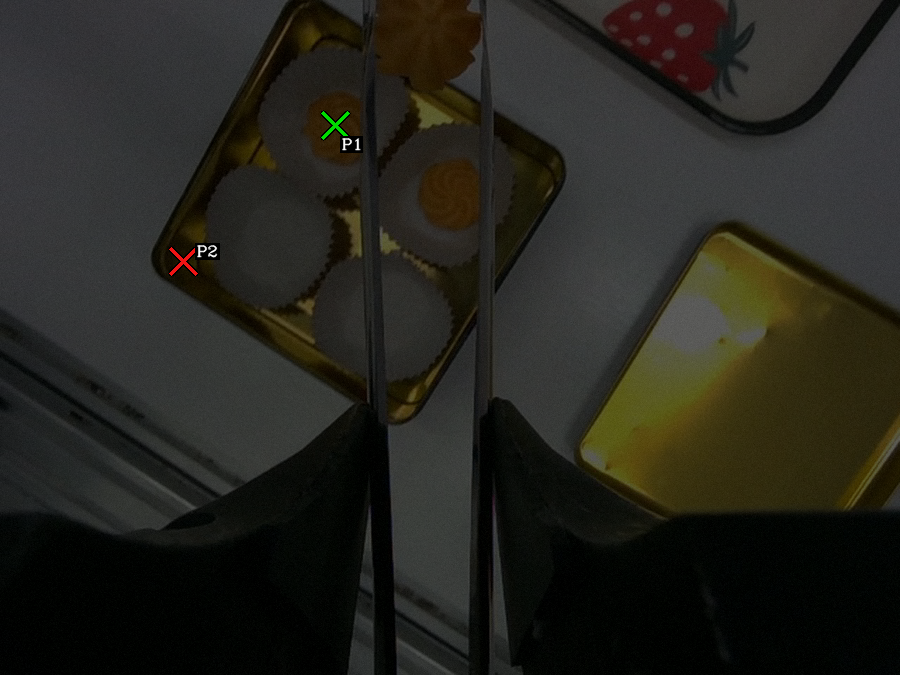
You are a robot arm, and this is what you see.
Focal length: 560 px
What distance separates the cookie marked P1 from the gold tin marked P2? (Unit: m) 0.116
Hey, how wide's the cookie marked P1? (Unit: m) 0.033
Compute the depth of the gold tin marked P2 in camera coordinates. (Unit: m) 0.313
